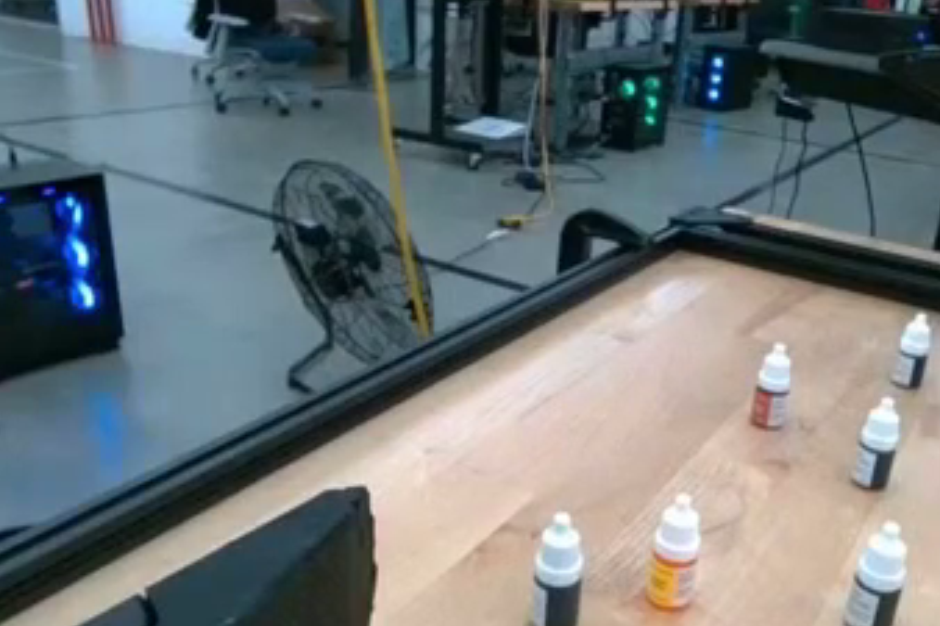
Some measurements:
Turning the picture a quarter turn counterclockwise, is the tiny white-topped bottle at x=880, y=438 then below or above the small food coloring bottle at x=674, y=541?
above
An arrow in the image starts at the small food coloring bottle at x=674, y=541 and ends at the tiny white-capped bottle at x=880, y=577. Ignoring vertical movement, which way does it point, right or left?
right
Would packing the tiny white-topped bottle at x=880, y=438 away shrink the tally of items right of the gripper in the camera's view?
yes
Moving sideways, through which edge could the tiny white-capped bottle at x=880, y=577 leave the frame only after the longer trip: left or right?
left
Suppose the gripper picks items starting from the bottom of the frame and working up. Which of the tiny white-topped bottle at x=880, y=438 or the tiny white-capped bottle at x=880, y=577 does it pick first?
the tiny white-capped bottle
